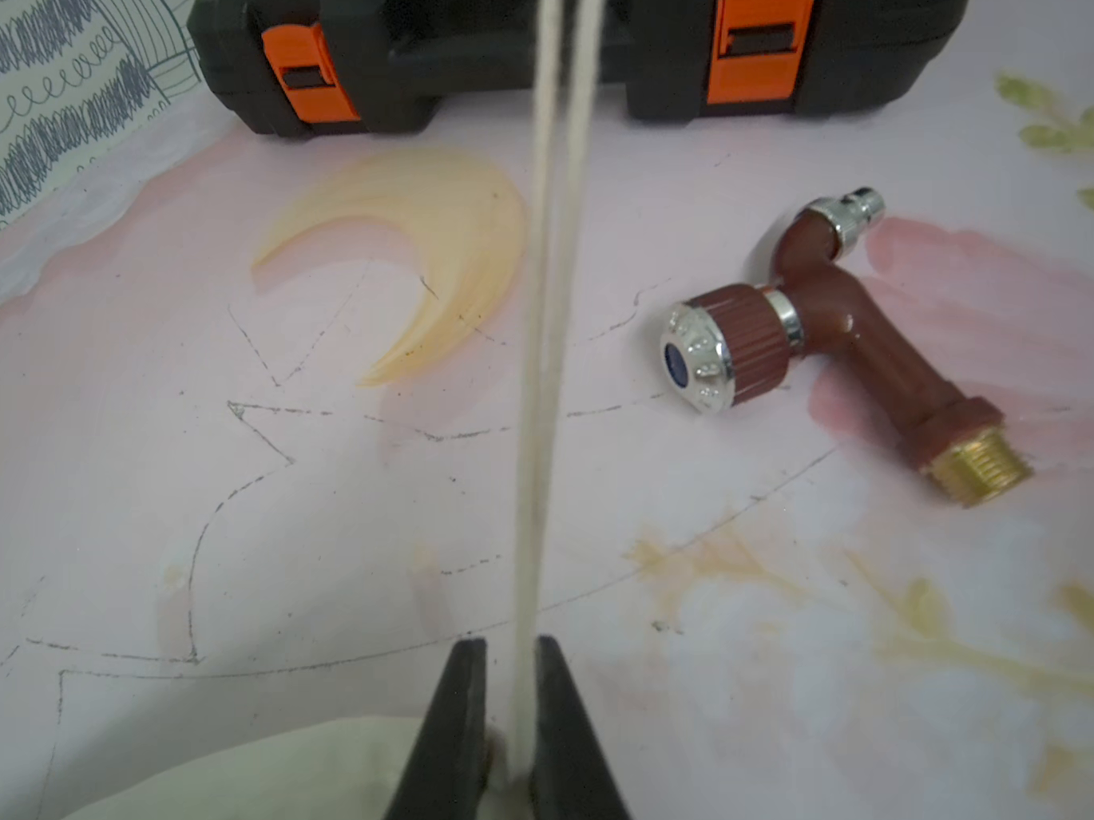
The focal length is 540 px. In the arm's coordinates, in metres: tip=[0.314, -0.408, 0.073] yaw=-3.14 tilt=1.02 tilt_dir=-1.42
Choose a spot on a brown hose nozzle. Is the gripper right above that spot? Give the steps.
Brown hose nozzle: at (735, 336)
Spot straight below the gripper: (570, 684)
Error right in the picture ≈ 0.062 m
Error up in the picture ≈ 0.089 m
Picture right, in the arm's axes = (cos(yaw), sin(yaw)) = (cos(-3.14), sin(-3.14)) = (-1.000, -0.002)
Picture up, in the arm's axes = (-sin(yaw), cos(yaw)) = (0.002, -1.000)
Move = error right × picture right + error up × picture up = 0.062 × (-1.000, -0.002) + 0.089 × (0.002, -1.000) = (-0.062, -0.089) m
Goal = tip + move = (0.314, -0.408) + (-0.062, -0.089) = (0.252, -0.497) m
Length of the move = √((-0.062)² + (-0.089)²) = 0.108 m
Lined up (within 0.02 m)? 0.108 ≥ 0.02, so no
